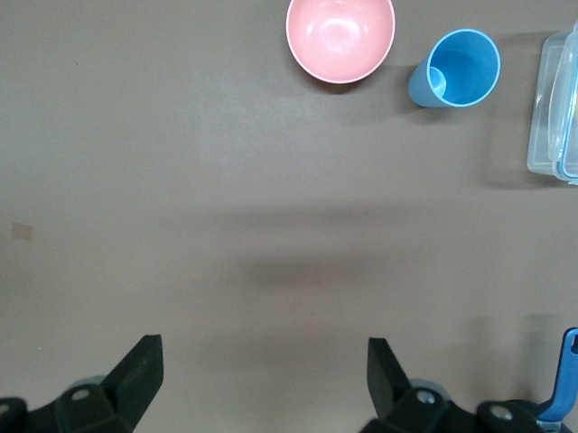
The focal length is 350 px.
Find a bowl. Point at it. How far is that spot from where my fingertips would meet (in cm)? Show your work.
Where the fingertips would meet: pixel (268, 345), depth: about 16.4 cm
Bowl: pixel (340, 40), depth: about 46.8 cm
Ahead = object depth - fingertip depth = 46.8 - 16.4 = 30.4 cm
Right of the fingertips: about 7.6 cm
Down from the fingertips: about -30.0 cm
Straight-line distance = sqrt(ahead^2 + right^2 + down^2) = sqrt(30.4^2 + 7.6^2 + (-30.0)^2) = 43.4 cm
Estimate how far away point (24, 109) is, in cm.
49.1
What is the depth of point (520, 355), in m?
0.57
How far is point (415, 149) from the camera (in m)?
0.51
